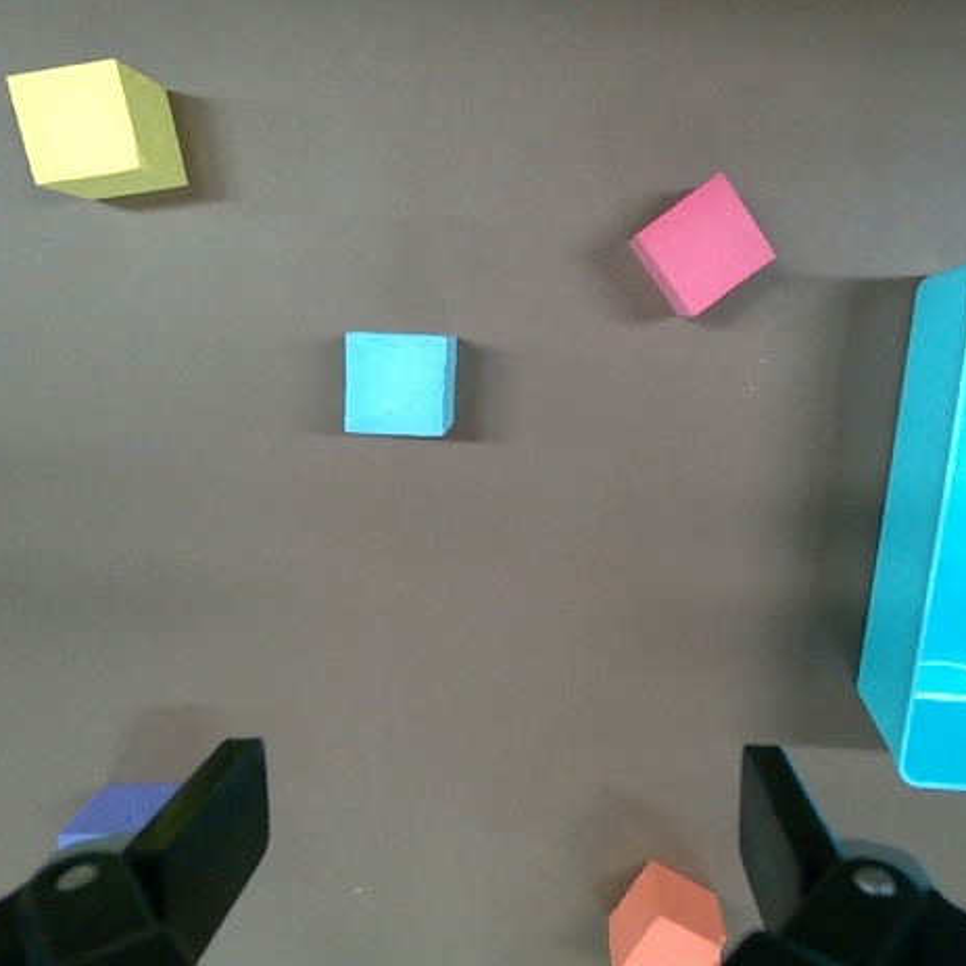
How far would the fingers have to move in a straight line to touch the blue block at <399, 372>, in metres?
0.35 metres
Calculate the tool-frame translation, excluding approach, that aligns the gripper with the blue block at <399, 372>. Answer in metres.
0.09 metres left, 0.08 metres up
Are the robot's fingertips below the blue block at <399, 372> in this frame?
yes
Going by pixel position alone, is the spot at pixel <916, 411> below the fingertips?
no
